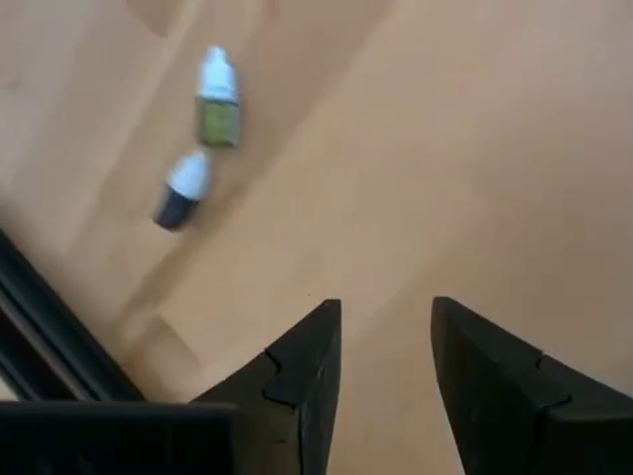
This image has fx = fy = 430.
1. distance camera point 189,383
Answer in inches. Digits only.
10.8
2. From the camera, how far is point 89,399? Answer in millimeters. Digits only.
284
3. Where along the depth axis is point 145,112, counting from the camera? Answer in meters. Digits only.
0.250
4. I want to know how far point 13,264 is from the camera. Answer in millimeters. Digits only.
302
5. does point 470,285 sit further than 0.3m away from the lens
no
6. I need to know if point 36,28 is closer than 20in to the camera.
yes
